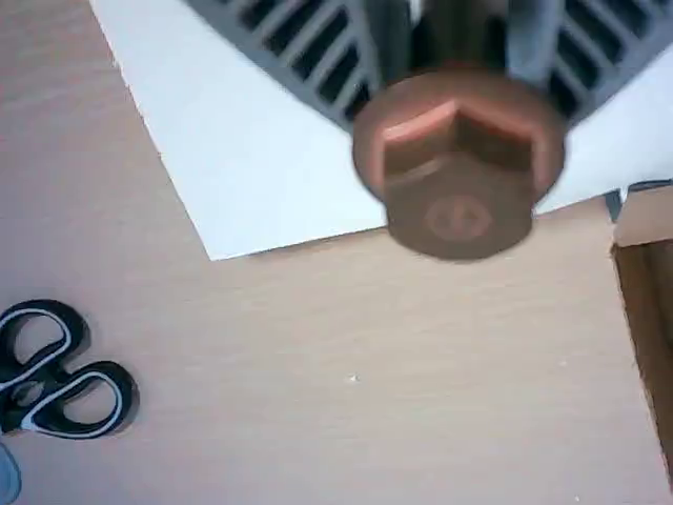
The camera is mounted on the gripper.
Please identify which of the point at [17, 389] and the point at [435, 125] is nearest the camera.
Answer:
The point at [435, 125], it seems.
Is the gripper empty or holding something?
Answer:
Holding something
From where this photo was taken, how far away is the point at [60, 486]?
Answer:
Roughly 27.2 cm.
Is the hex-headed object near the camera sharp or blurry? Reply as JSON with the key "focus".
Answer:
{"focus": "blurry"}
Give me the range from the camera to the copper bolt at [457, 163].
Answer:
Close to 5.7 cm.
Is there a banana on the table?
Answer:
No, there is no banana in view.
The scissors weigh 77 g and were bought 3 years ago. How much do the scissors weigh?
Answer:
The scissors weigh 77 g.
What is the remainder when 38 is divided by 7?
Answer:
Three
